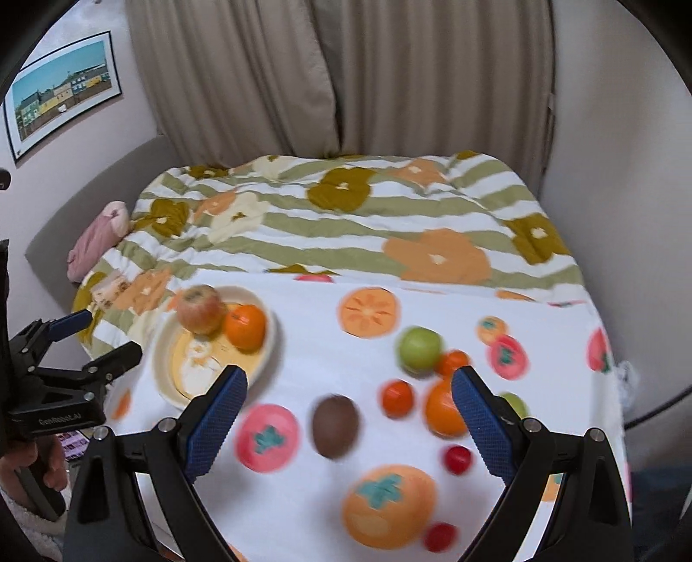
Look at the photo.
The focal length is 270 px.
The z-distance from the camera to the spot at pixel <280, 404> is 28 centimetres.
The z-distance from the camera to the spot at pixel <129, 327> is 63 centimetres.
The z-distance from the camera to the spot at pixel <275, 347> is 34 centimetres.
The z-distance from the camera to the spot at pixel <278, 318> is 37 centimetres.
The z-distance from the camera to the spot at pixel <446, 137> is 105 centimetres.
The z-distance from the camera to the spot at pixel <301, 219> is 85 centimetres.
